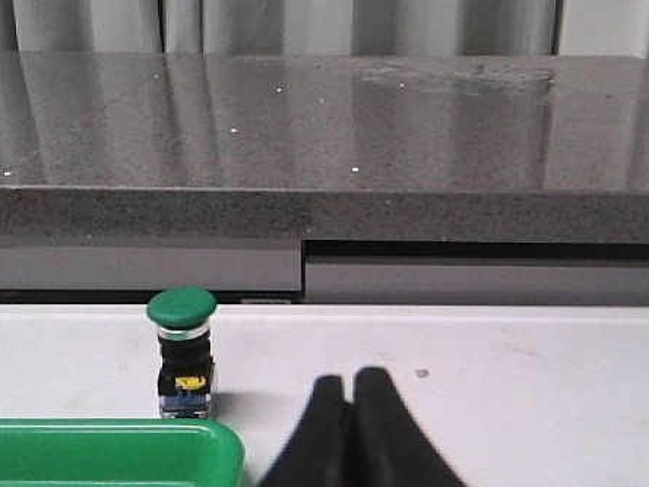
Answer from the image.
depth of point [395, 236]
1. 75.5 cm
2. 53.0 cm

2

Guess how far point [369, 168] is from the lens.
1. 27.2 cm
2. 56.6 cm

2

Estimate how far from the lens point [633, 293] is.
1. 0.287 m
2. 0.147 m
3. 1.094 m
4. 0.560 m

4

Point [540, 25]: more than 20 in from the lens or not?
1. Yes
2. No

1

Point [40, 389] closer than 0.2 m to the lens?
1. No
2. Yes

1

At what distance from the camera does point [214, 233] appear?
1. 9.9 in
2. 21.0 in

2

